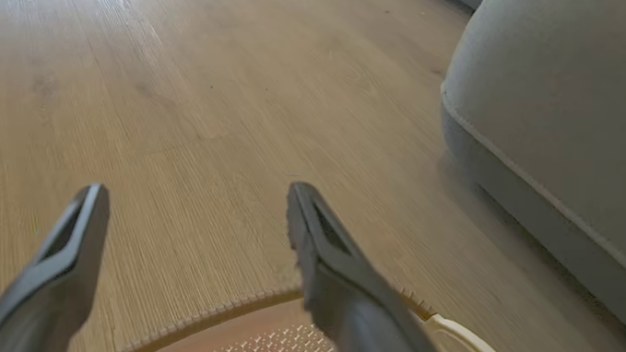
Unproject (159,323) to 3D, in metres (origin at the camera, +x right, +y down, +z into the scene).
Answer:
(-0.165, 0.161, 0.476)

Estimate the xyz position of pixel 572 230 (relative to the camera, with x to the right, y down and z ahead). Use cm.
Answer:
(26.5, 5.5, 53.9)

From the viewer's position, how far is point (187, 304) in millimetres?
499

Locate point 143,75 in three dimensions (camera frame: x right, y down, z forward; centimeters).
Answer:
(-30.4, -18.2, 76.1)

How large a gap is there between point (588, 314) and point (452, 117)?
27.2 cm

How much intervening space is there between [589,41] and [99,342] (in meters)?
0.560

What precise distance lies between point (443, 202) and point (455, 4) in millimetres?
658

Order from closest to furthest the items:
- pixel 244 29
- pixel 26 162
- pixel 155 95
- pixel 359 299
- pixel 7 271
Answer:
pixel 359 299 < pixel 7 271 < pixel 26 162 < pixel 155 95 < pixel 244 29

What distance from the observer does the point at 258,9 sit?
983 mm

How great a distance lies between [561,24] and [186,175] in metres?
0.465

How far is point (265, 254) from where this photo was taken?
0.567 meters

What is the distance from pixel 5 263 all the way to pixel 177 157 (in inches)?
10.57

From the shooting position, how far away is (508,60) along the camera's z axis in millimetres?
534

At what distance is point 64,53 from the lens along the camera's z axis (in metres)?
0.763

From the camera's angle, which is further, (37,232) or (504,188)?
(504,188)

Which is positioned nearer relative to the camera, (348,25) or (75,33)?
(75,33)

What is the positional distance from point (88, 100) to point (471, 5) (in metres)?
0.878

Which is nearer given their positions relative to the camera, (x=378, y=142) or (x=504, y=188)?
(x=504, y=188)

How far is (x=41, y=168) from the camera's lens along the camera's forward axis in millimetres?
582

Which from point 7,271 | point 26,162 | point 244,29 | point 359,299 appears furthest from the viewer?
point 244,29

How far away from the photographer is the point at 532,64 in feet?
1.681

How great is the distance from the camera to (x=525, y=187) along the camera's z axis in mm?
567

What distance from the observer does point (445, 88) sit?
2.090 feet
